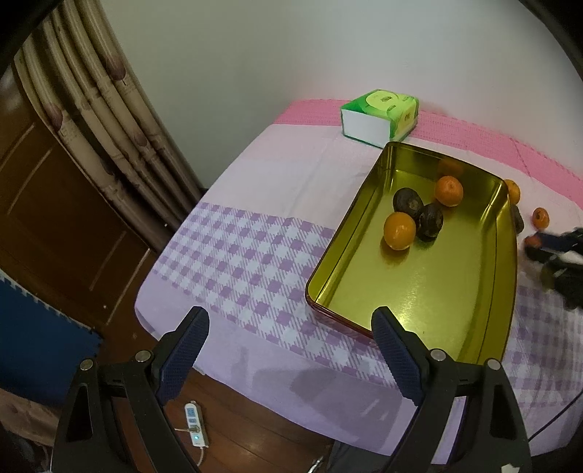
**Question:** How far into the scene is point (141, 332), counting from the camera?
A) 1336mm B) 884mm
**Answer:** B)

**Question:** Now determine: the green tissue box at (378, 116) or the power strip at (195, 424), which is farther from the camera?
A) the green tissue box B) the power strip
**Answer:** B)

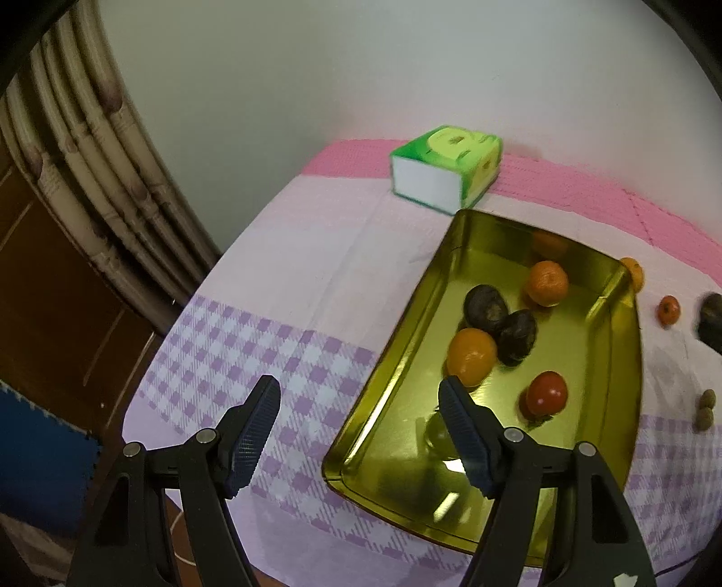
**Question:** How far into the scene is the checked tablecloth at (271, 343), counting from the camera?
A) 130mm B) 235mm C) 39mm D) 71mm
**Answer:** B)

**Question:** Now determine: point (511, 107) or point (511, 461), which is farther from the camera?
A) point (511, 107) B) point (511, 461)
**Answer:** A)

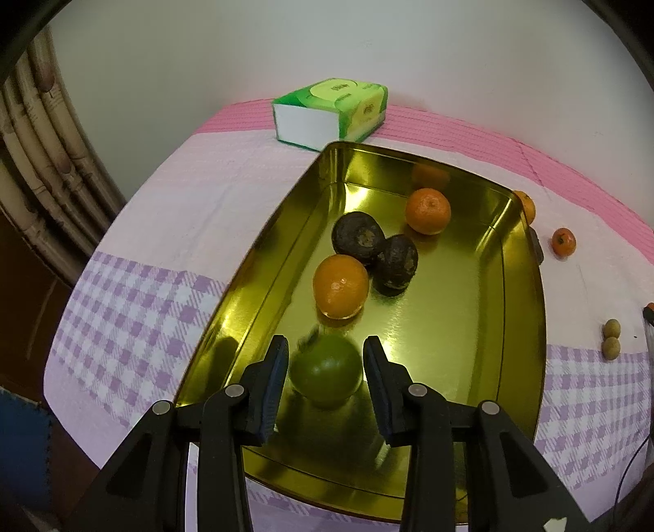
**Question:** How far into the scene is the gold tin at (262, 254), counting from the camera?
A) 146mm B) 320mm
**Answer:** A)

**Question:** Now determine: point (469, 420) or the green tissue pack at (331, 111), which is farther from the camera?
A) the green tissue pack at (331, 111) B) point (469, 420)
**Answer:** A)

